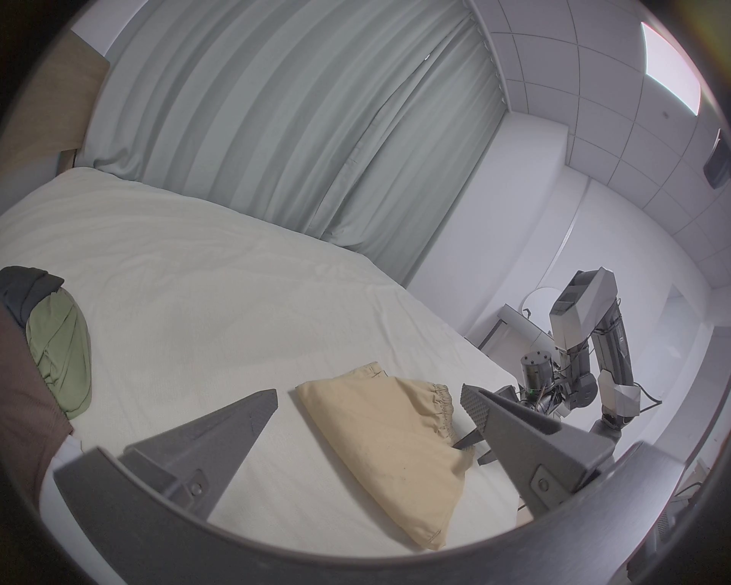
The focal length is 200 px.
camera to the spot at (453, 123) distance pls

around 4.2 feet

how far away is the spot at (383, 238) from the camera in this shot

around 5.5 feet

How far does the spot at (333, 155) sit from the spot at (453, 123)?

around 3.8 feet

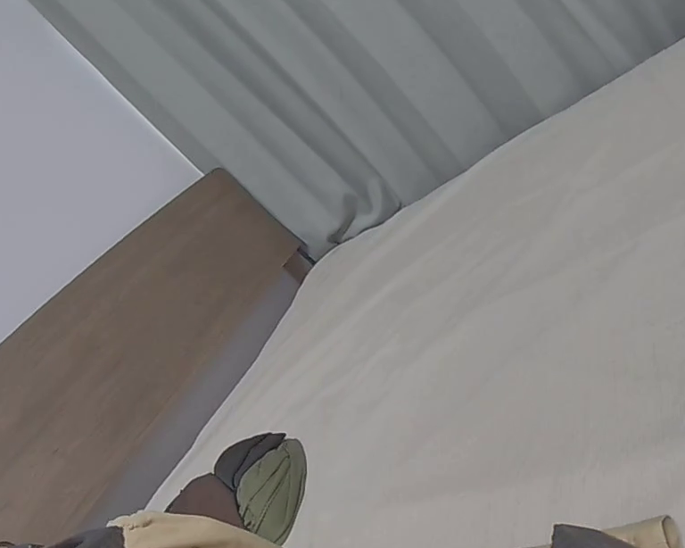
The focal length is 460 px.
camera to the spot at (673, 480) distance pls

around 0.8 feet

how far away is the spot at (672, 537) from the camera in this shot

around 0.7 feet

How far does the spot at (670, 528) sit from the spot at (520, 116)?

around 3.5 feet

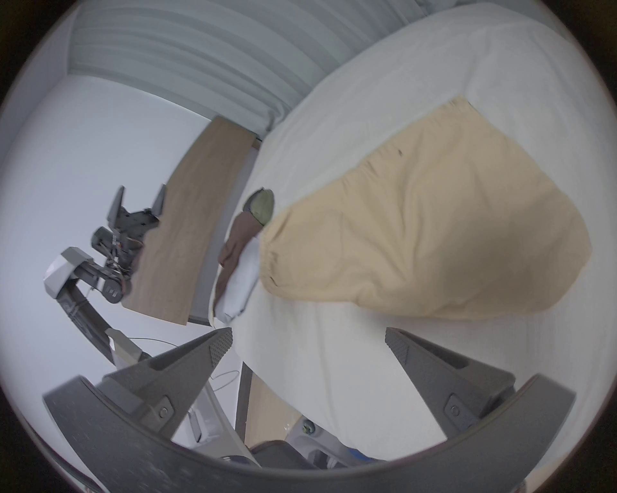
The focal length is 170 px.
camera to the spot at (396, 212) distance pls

around 0.6 feet

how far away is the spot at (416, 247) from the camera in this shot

around 0.5 feet

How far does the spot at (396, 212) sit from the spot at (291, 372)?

around 1.0 feet

